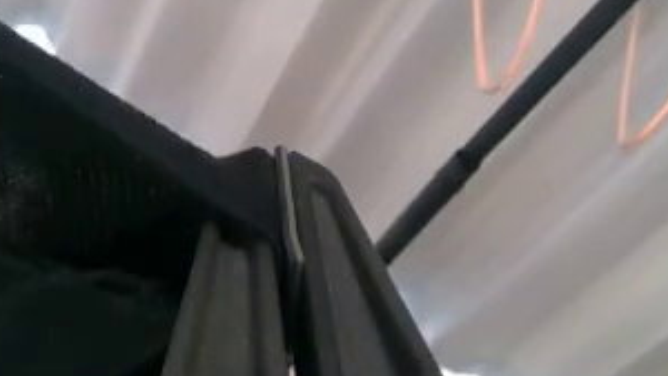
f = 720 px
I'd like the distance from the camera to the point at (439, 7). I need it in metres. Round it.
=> Roughly 1.17 m.
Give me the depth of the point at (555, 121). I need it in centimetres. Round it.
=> 120 cm or so.
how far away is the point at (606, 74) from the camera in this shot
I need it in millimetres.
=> Estimated at 1134 mm.
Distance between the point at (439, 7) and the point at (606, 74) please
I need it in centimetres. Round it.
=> About 26 cm, straight-line.
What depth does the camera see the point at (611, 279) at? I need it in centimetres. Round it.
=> That's 130 cm.
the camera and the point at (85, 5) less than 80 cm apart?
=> no
